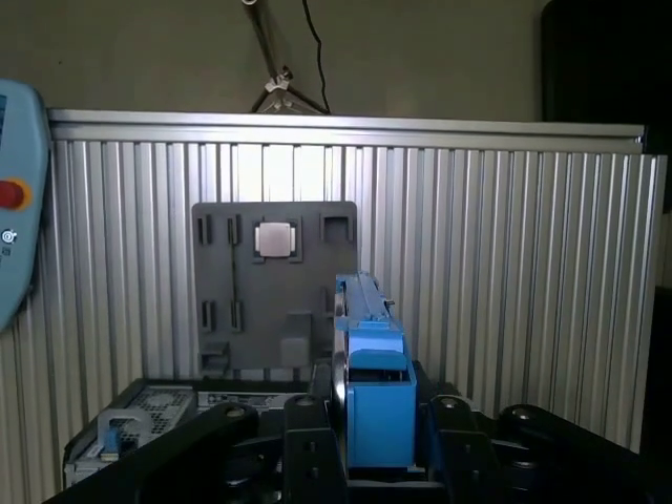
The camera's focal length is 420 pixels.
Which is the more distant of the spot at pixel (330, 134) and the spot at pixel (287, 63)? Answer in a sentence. Of the pair the spot at pixel (330, 134) and the spot at pixel (287, 63), the one farther out is the spot at pixel (287, 63).
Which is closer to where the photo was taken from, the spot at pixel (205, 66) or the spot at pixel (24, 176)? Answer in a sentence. In the depth comparison of the spot at pixel (205, 66) and the spot at pixel (24, 176), the closer one is the spot at pixel (24, 176).
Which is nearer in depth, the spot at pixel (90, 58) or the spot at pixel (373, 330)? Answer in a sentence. Of the spot at pixel (90, 58) and the spot at pixel (373, 330), nearest the camera position is the spot at pixel (373, 330).
